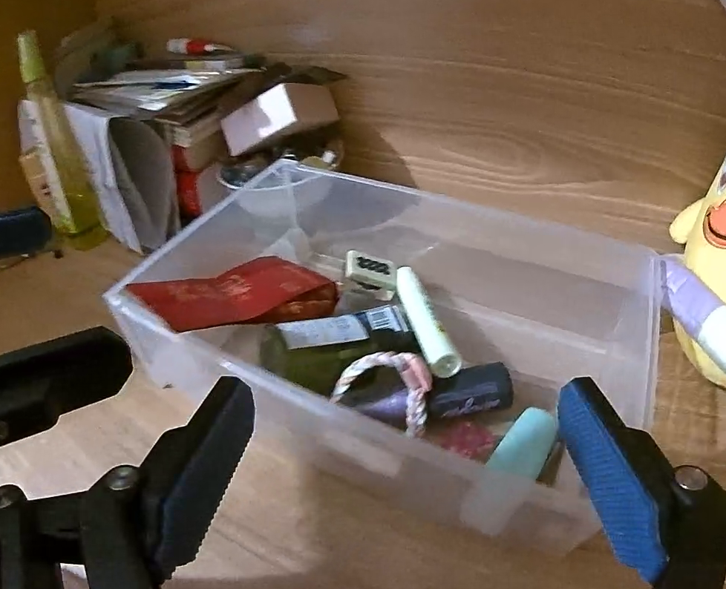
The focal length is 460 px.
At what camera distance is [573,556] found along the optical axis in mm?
172

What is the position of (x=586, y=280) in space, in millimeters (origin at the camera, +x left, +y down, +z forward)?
(-132, -7, 249)

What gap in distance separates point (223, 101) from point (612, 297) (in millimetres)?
310

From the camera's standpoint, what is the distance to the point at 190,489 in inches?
3.07

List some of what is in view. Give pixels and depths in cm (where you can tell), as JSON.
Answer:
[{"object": "red packet", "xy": [232, 289], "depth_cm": 26.1}, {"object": "white tube", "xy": [427, 323], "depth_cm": 24.5}, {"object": "clear plastic bin", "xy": [631, 326]}, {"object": "teal tube", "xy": [523, 438], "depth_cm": 21.0}, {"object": "green bottle", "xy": [329, 345], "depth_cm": 22.2}]

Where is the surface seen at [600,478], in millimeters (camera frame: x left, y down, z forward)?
(-50, 41, 84)

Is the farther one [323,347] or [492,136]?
[492,136]

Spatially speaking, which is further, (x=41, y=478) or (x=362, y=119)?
(x=362, y=119)

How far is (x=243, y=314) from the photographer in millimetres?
237

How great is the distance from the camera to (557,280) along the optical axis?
260mm

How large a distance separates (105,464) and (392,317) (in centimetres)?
20.2

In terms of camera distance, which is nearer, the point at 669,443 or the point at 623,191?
the point at 669,443

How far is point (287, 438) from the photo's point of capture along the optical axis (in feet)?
0.705

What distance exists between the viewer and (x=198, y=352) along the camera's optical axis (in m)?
0.192

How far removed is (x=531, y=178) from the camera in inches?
13.48

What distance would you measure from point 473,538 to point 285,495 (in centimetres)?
9.4

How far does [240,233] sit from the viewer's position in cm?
29.4

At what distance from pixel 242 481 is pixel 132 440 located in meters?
0.078
